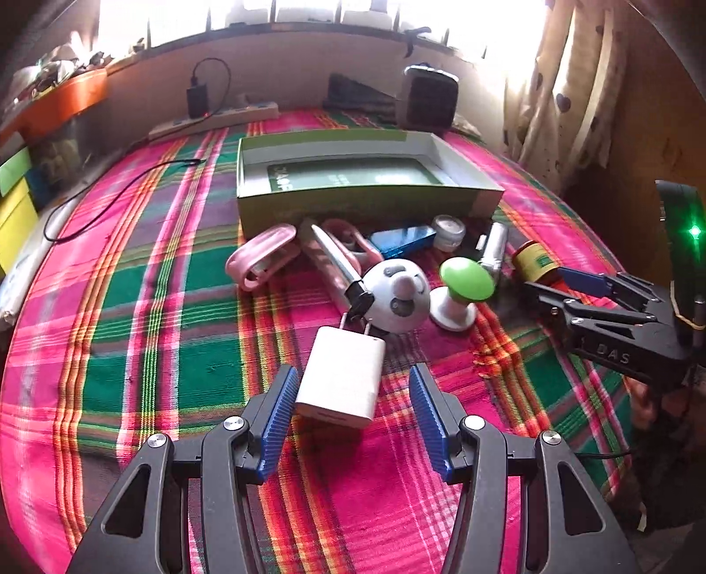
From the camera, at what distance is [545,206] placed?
0.309 meters

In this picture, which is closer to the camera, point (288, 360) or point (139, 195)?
point (288, 360)

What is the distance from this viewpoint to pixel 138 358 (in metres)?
0.119

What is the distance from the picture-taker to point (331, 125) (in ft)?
1.289

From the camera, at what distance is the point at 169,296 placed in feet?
0.486

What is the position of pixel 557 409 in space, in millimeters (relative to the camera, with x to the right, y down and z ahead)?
(128, 68, 125)

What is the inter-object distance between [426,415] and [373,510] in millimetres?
53

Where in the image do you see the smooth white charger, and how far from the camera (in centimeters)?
[343,375], 10.6 centimeters

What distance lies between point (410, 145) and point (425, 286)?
0.254 meters

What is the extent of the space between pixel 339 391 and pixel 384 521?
0.208ft

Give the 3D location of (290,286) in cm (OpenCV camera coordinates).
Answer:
(-3.8, -0.9, 16.4)

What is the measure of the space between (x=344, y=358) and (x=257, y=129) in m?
0.424

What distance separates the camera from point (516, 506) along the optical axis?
0.293ft

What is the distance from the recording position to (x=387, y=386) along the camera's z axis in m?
0.131

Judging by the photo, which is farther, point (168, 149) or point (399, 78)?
point (399, 78)

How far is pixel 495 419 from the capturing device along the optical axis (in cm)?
12.2

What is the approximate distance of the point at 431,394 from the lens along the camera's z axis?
8.9cm

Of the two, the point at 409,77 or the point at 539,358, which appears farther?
the point at 409,77
